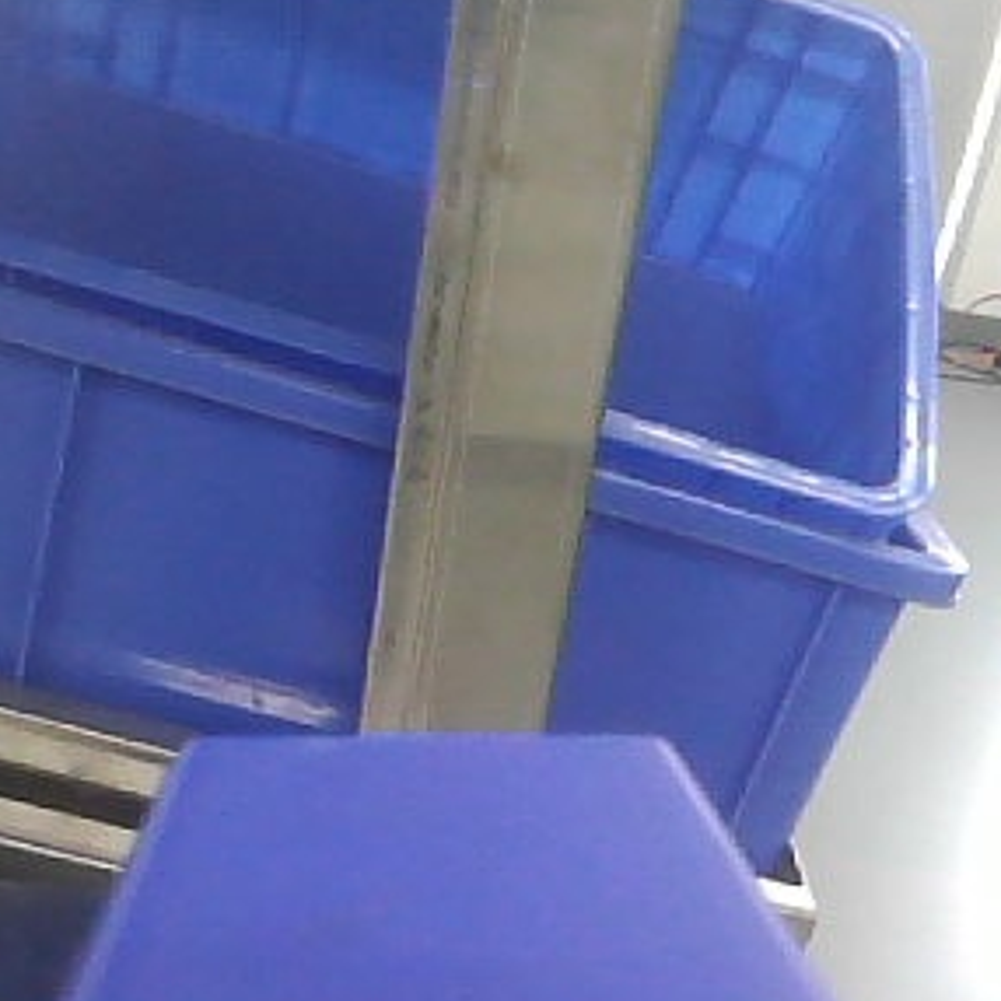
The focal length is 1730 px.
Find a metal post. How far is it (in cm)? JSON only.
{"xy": [558, 82], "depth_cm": 49.7}
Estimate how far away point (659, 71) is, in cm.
49.2
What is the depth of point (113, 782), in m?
0.665
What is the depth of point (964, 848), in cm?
247.0
